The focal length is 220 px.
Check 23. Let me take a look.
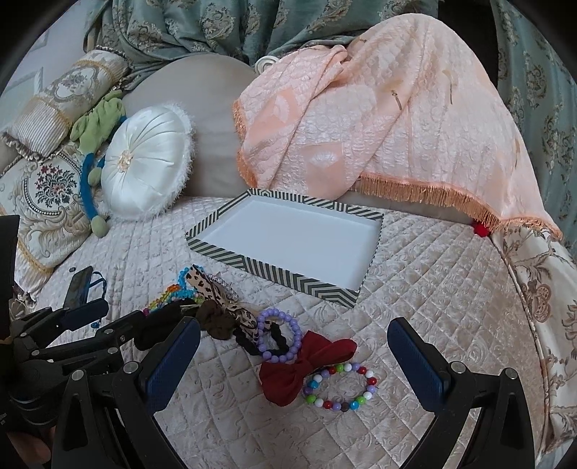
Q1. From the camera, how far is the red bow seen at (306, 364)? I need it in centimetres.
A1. About 21.1 cm from the camera.

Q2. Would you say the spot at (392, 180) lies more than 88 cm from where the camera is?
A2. no

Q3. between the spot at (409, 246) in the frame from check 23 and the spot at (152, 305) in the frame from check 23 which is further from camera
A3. The spot at (409, 246) in the frame from check 23 is further away.

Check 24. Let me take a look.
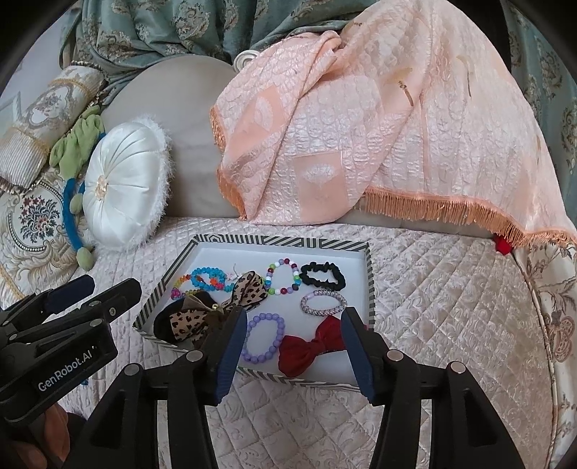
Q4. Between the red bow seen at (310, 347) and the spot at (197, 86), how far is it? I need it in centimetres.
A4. It comes to 60.8 cm.

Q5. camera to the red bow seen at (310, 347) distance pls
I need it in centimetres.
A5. It's roughly 24.3 cm from the lens.

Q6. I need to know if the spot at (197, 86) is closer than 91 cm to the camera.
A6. yes

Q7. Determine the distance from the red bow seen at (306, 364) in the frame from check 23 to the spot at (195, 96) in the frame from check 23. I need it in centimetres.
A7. Roughly 73.2 cm.

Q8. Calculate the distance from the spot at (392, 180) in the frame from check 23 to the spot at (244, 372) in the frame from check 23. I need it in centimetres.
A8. They're about 47.4 cm apart.

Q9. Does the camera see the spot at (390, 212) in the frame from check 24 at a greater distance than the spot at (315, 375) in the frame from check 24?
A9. yes

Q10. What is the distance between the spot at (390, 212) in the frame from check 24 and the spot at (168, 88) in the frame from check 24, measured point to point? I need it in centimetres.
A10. Looks like 63.8 cm.

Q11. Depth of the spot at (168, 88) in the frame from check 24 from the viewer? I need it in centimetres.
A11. Estimated at 40.6 cm.

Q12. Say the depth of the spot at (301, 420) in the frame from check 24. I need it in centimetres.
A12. Depth: 19.4 cm.

